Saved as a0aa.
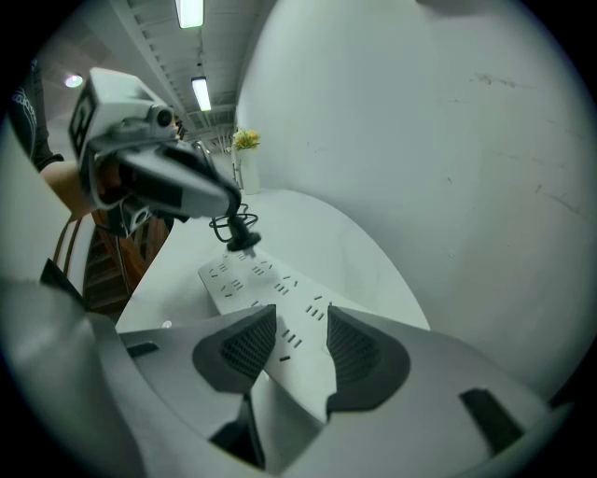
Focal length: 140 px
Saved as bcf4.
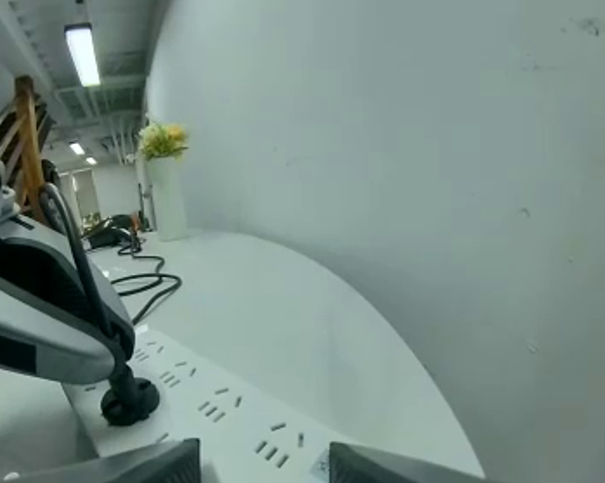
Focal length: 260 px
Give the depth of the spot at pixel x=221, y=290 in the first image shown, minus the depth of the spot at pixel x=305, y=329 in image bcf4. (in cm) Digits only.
-12
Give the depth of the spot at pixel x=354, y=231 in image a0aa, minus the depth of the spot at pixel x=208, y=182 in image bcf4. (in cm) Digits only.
-75
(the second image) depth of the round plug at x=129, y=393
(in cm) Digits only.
11
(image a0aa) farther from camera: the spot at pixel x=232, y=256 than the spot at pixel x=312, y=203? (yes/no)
no
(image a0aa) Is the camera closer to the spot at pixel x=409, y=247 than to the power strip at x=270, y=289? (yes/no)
no
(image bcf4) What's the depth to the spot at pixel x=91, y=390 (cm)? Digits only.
12
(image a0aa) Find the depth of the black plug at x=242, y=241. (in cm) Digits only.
12
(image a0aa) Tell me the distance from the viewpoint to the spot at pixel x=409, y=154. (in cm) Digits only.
22
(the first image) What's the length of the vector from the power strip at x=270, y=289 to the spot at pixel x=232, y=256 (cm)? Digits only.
8
